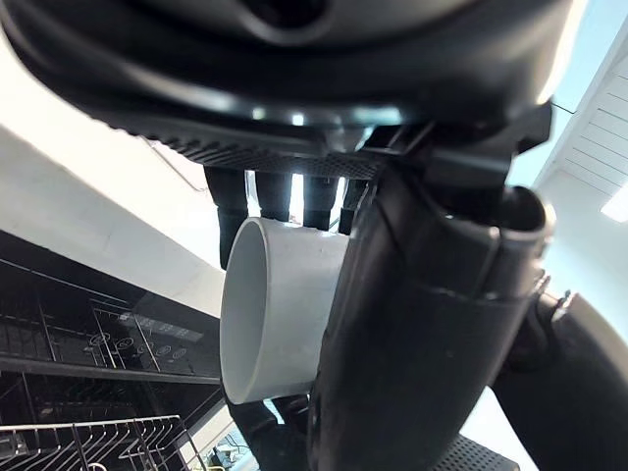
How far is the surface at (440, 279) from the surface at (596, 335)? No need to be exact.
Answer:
Somewhere around 67 mm.
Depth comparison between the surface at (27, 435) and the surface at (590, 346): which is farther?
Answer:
the surface at (27, 435)
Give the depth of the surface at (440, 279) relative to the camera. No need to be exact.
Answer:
I'd estimate 51 mm.
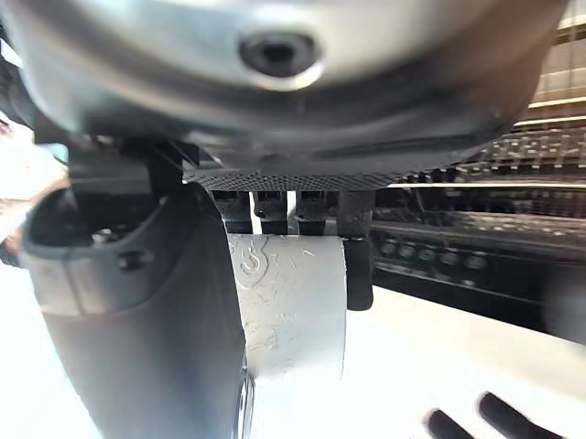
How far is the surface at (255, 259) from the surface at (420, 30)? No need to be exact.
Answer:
Somewhere around 94 mm.
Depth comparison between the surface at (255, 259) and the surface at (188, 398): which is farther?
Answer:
the surface at (255, 259)
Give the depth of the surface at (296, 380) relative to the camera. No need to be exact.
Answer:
I'd estimate 109 mm.
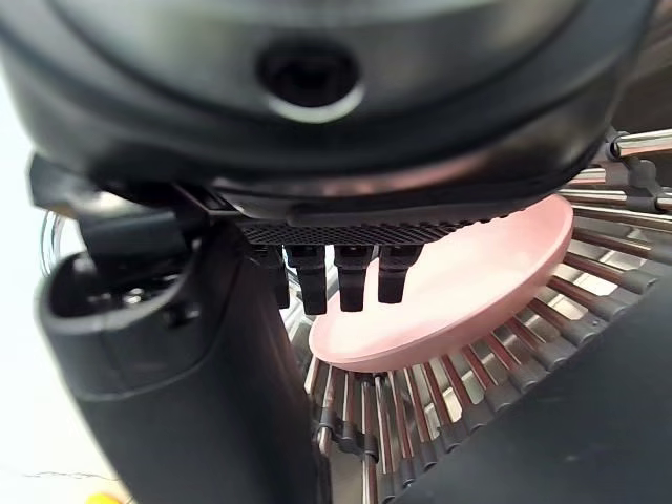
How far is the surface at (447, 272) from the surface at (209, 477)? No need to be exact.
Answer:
Somewhere around 228 mm.
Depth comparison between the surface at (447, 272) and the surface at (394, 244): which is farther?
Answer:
the surface at (447, 272)
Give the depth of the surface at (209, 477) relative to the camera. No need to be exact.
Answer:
I'd estimate 63 mm.
